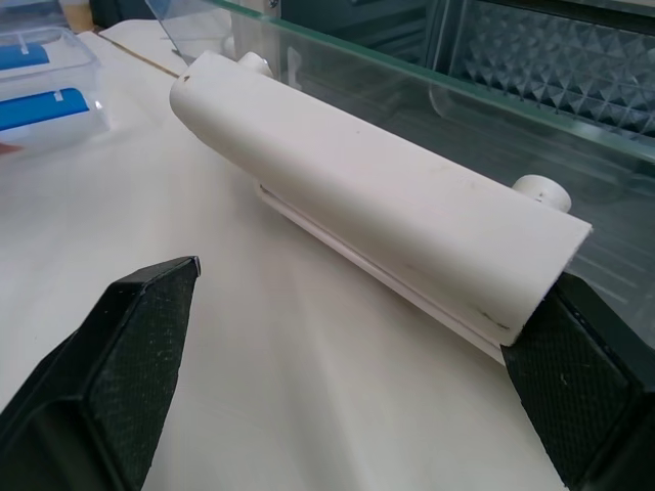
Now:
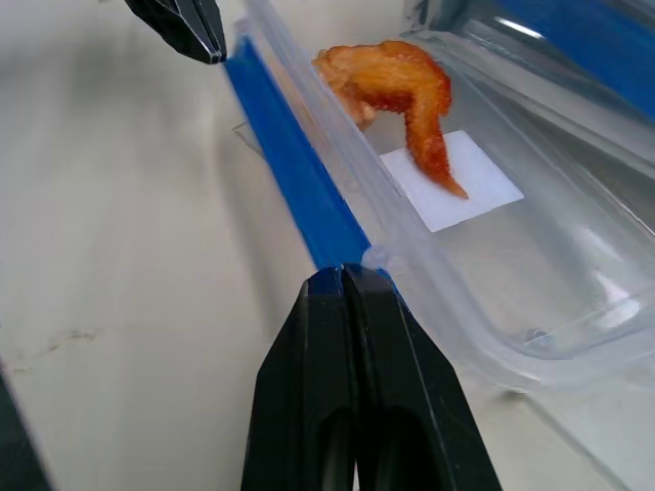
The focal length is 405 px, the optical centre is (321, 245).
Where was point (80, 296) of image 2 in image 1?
out of view
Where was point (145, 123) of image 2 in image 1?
out of view
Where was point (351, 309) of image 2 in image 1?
on the gripper
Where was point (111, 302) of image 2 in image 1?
out of view
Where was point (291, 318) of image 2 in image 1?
on the gripper
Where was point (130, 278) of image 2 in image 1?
out of view
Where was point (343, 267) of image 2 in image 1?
on the gripper
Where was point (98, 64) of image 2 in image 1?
out of view
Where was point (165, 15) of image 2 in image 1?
out of view
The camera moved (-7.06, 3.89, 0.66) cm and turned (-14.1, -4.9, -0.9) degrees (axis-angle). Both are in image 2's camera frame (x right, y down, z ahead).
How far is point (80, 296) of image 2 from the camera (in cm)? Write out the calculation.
In image 1: out of view, so can't triangulate
Depth ≈ 17.3 cm
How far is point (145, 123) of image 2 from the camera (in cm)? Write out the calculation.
In image 1: out of view, so can't triangulate
Depth ≈ 23.8 cm
